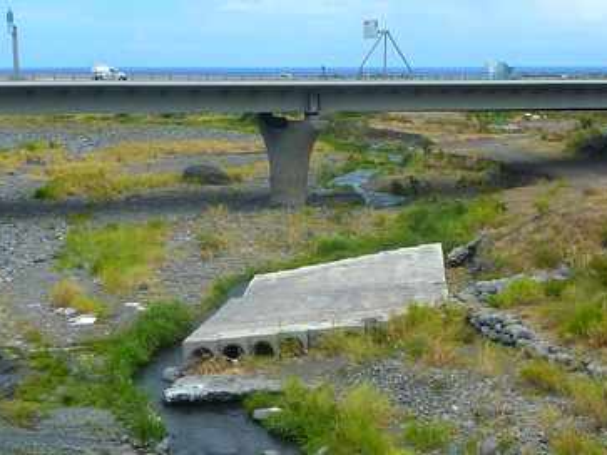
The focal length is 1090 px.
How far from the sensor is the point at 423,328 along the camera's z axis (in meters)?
23.7

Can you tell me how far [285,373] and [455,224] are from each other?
18260 mm

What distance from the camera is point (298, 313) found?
2534cm

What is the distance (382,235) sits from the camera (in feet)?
124

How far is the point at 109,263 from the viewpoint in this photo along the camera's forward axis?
32304 mm

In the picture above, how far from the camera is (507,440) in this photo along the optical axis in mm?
17456

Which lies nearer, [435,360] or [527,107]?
[435,360]

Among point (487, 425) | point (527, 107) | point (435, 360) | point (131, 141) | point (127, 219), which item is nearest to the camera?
point (487, 425)

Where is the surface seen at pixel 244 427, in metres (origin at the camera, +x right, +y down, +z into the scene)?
(-1.04, 3.57, 19.51)

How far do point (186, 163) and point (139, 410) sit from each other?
1667 inches

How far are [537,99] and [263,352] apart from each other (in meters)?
32.5

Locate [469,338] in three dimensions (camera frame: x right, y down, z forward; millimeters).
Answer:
(3614, 2427, 23732)

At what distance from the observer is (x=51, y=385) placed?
69.7ft

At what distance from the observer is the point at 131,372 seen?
22.5 m

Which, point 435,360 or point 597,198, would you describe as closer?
point 435,360

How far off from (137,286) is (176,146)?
41154 mm

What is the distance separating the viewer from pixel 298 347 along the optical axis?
23.1 meters

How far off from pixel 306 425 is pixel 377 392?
1.88 meters

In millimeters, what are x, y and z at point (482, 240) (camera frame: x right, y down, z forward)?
(5545, 389, 33681)

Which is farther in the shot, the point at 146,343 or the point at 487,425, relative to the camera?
the point at 146,343

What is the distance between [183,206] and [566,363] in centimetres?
2614

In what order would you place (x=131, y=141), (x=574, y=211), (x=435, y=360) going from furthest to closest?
(x=131, y=141) > (x=574, y=211) > (x=435, y=360)

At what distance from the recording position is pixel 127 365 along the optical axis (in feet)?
74.1
